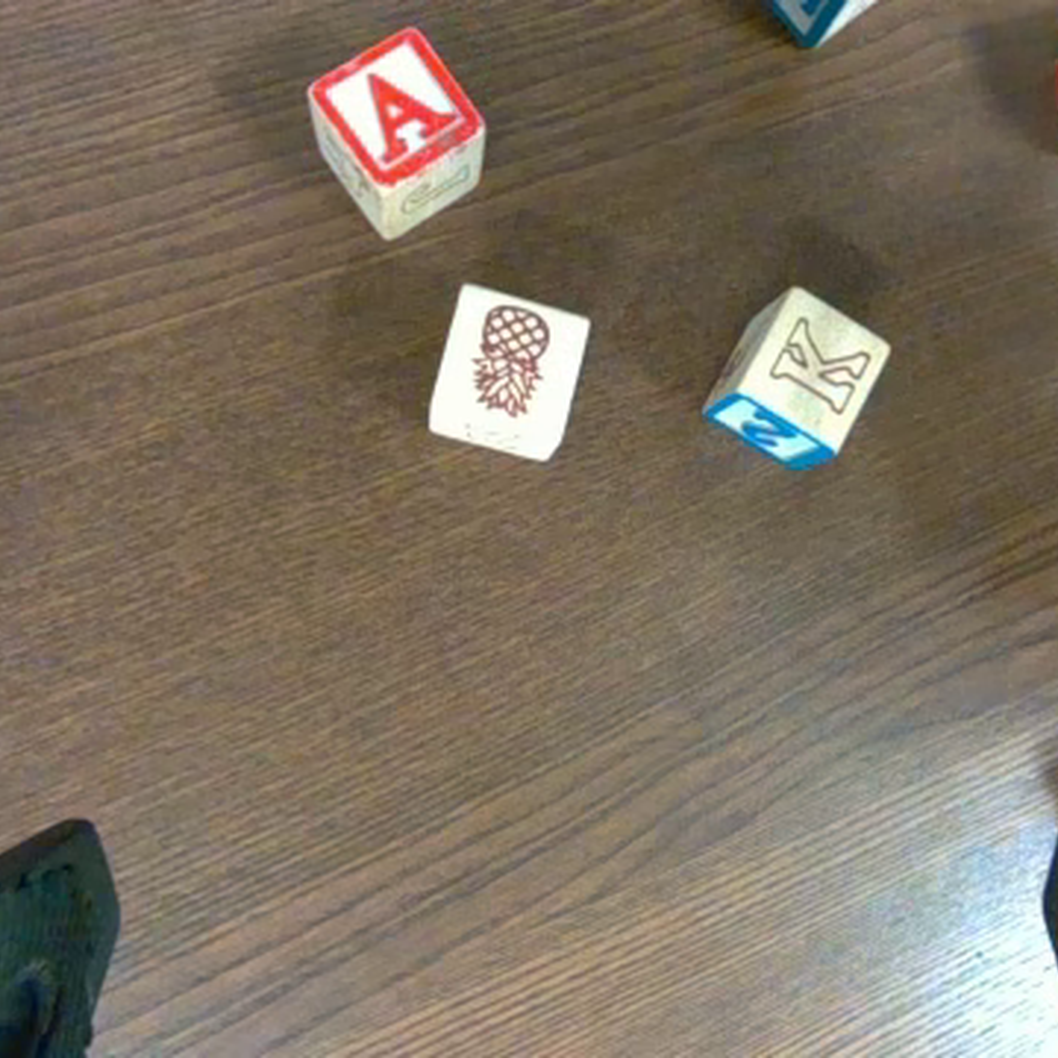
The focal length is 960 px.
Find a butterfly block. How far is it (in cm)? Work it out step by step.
Position in the image: (398, 121)
Edge pixels: (355, 60), (446, 207)
Apparent size = sqrt((446 - 355)^2 + (207 - 60)^2) = 173 px
True size: about 3.9 cm
Distance from the camera = focal length * true size / apparent size = 960 * 3.9 / 173 = 21.6 cm
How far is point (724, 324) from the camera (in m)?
0.260
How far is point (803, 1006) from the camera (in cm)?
24.5
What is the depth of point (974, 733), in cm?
26.0
